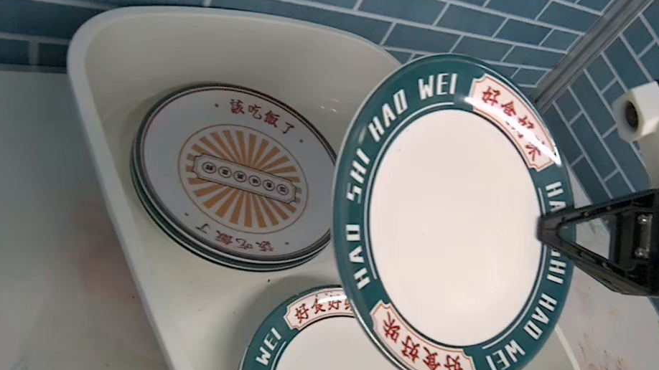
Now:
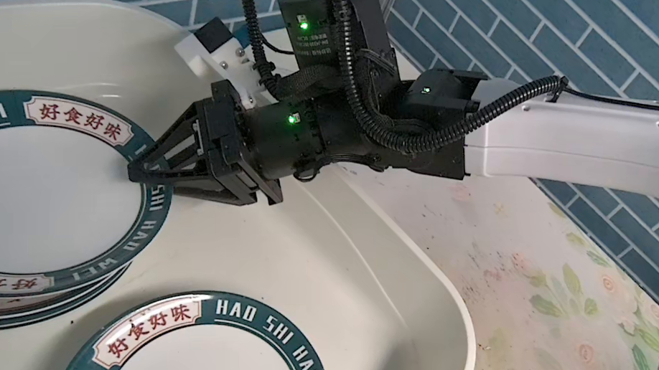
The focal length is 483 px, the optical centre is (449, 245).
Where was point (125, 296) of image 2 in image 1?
[310, 273]
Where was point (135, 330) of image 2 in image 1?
[316, 305]
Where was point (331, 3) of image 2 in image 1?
moved
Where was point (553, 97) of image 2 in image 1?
moved
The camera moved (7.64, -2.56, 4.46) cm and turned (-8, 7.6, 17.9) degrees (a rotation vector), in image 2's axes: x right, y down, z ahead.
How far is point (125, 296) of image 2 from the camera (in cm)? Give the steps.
Match in image 1: (310, 273)
Lens distortion: small
Corrected for the turn = (310, 273) rotated by (8, -7.6, -17.9) degrees = (245, 260)
Disparity in x = 245 - 125 = 120 px
Pixels from centre = 245 - 449 = -204 px
Depth = (focal length * move right - pixels from centre * move ahead) / disparity = (483 * 7.64 - (-204) * 4.46) / 120 = (3690.12 - (-909.84)) / 120 = 4599.96 / 120 = 38.3 cm
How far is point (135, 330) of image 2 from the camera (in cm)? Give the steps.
Match in image 1: (316, 305)
Lens distortion: small, but non-square pixels can throw off triangulation
Depth by eye ~ 35.5 cm
